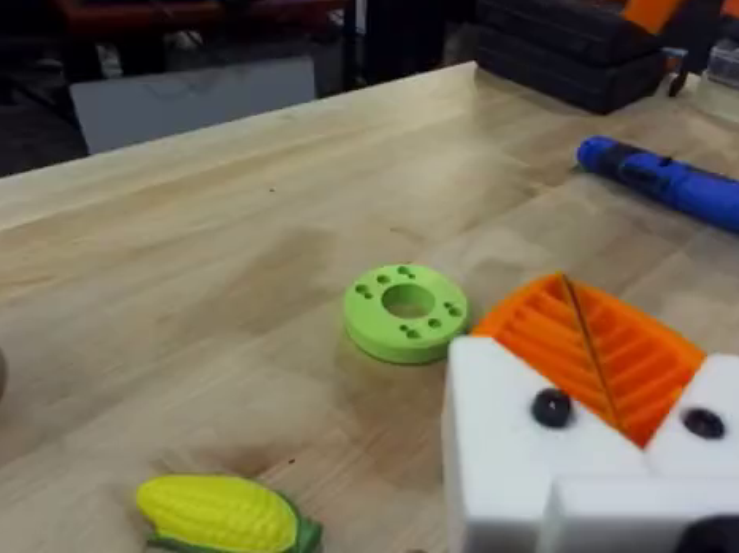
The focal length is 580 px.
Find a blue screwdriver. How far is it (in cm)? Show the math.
Position in the image: (719, 198)
Edges: (685, 212), (699, 170)
Size in the image = sqrt((699 - 685)^2 + (212 - 170)^2) = 44 px
True size: about 4.2 cm
Distance = focal length * true size / size in the image = 580 * 4.2 / 44 = 55.4 cm
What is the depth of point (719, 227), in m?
0.566
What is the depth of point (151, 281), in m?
0.431
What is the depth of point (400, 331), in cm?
38.4
